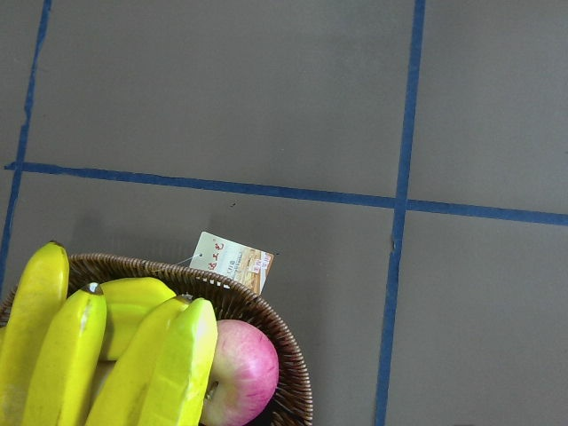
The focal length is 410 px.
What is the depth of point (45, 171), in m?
0.44
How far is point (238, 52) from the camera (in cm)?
41.7
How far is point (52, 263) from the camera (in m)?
0.34
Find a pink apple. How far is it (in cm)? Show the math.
Location: (243, 377)
Endpoints: (211, 371), (277, 382)
Apparent span = √((277 − 211)² + (382 − 371)²) = 67 px
True span ≈ 5.4 cm
Depth = focal length × true span ÷ apparent span = 410 × 5.4 ÷ 67 = 33.0 cm
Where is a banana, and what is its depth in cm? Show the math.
Location: (178, 383)
Endpoints: (157, 358), (209, 371)
Apparent span = √((209 − 157)² + (371 − 358)²) = 54 px
True span ≈ 3.7 cm
Depth = focal length × true span ÷ apparent span = 410 × 3.7 ÷ 54 = 28.1 cm
